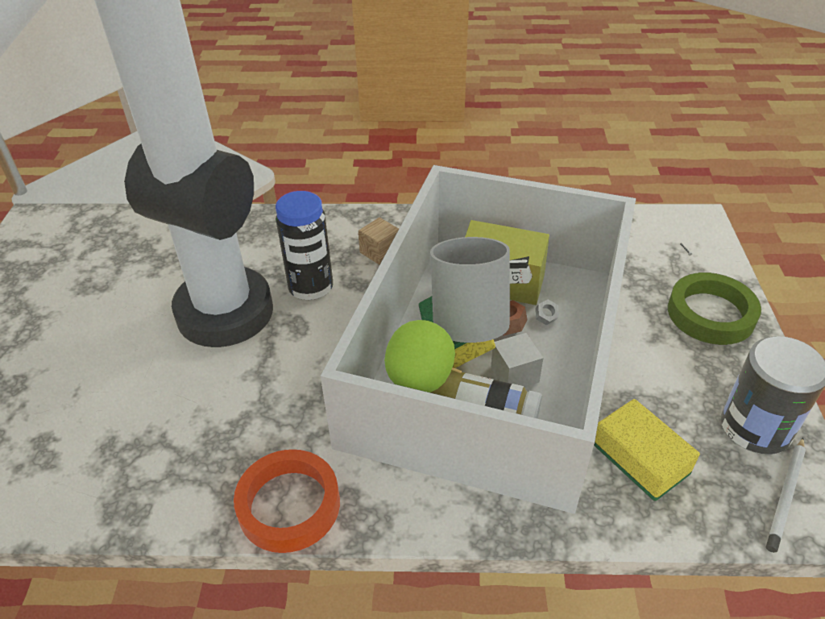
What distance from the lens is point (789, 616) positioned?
53.86 inches

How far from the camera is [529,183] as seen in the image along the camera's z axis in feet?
3.020

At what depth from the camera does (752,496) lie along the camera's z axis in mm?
731

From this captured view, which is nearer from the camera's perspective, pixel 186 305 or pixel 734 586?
pixel 186 305

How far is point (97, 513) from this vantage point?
0.727 meters

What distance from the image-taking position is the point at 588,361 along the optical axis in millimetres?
859

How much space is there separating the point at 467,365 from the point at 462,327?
0.117 m

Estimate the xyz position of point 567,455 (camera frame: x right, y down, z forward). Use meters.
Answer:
(0.141, 0.133, 0.660)

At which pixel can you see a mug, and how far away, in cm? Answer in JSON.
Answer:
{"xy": [470, 288], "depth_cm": 73.0}

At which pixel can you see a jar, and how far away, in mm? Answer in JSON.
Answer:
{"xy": [304, 244], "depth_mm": 875}

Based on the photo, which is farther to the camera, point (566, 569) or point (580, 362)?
point (580, 362)

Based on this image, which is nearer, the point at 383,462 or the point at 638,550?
the point at 638,550

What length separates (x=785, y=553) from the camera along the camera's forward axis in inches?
27.02

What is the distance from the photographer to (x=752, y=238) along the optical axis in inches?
85.80

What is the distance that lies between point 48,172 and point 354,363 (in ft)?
7.090

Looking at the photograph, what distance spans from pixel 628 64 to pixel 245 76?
1.582m

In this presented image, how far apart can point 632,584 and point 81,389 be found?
1.091m

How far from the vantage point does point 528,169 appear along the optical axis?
245.9cm

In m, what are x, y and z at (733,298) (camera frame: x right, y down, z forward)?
(0.410, -0.014, 0.925)
